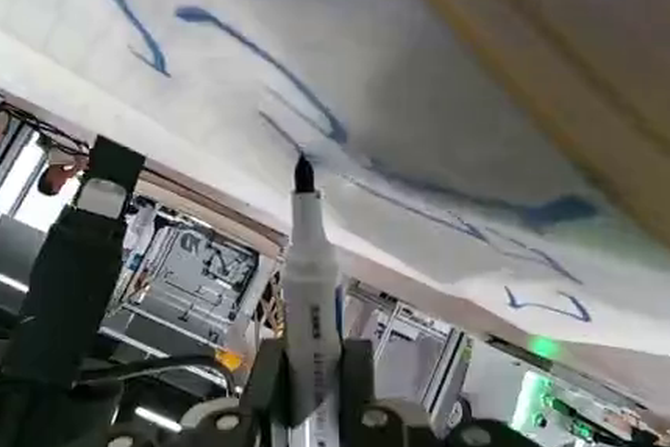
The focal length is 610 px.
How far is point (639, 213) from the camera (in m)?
0.074
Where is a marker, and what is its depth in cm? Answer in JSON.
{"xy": [311, 266], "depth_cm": 13.5}
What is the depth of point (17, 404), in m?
0.242
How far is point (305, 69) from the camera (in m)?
0.076
